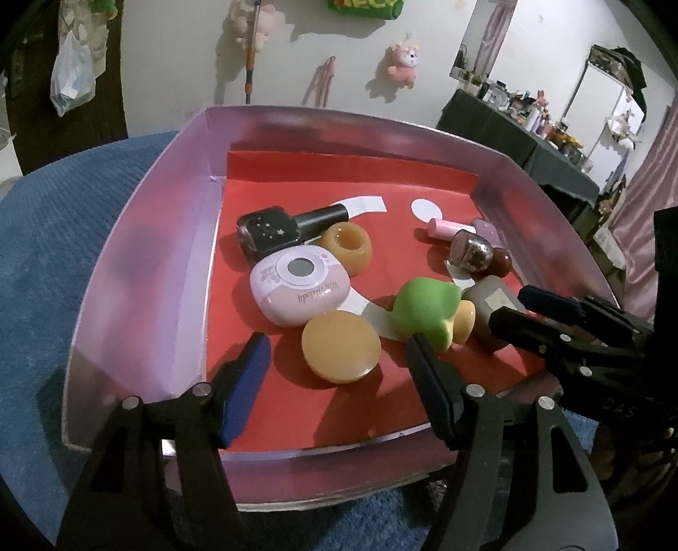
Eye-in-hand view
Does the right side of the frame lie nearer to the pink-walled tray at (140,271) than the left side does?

no

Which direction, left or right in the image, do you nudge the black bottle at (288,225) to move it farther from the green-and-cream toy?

left

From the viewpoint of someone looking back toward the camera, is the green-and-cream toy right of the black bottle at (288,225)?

no

